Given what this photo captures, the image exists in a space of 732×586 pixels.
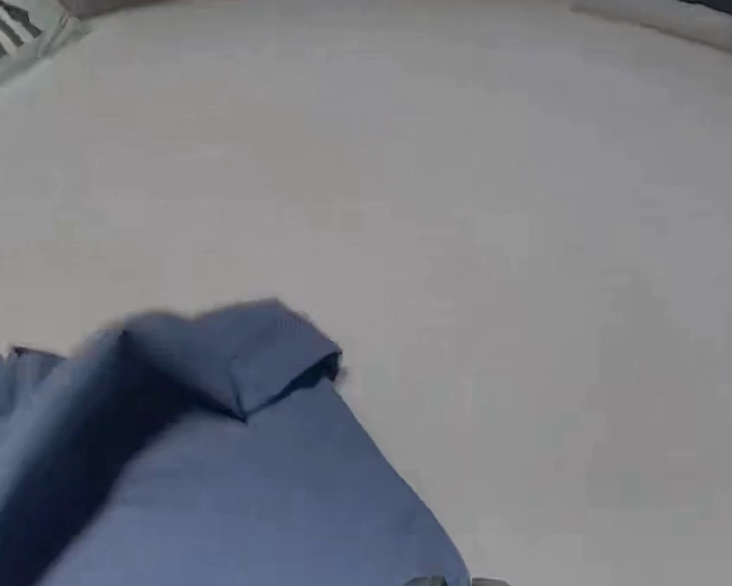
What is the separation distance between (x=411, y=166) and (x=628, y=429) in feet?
0.634

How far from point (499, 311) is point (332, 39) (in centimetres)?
46.0

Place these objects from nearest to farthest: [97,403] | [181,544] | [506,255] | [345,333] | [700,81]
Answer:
[181,544]
[97,403]
[345,333]
[506,255]
[700,81]

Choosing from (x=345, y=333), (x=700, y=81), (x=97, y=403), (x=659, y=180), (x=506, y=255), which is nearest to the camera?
(x=97, y=403)

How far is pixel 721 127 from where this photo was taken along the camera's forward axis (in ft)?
1.126

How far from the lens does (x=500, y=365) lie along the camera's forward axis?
0.172 m

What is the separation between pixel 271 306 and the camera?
0.190 m

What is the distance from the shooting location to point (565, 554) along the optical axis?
4.62 inches

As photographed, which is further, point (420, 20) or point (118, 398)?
point (420, 20)

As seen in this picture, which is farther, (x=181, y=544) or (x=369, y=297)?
(x=369, y=297)

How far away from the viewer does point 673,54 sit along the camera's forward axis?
1.696 feet

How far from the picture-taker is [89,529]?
0.129 metres

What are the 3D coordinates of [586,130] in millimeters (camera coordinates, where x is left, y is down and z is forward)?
(-150, -121, 319)

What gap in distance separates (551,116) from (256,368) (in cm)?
28.9

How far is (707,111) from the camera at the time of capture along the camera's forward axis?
369 mm

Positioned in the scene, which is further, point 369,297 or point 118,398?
point 369,297

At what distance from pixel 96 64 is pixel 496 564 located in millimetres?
814

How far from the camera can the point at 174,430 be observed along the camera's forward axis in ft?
0.497

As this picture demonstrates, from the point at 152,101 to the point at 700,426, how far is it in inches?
19.54

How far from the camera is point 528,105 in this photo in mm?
354

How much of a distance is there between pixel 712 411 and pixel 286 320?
0.160m

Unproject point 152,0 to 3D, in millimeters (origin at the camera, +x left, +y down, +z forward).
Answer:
(970, -1268, 1842)

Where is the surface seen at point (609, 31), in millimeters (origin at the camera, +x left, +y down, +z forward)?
(-315, -382, 584)
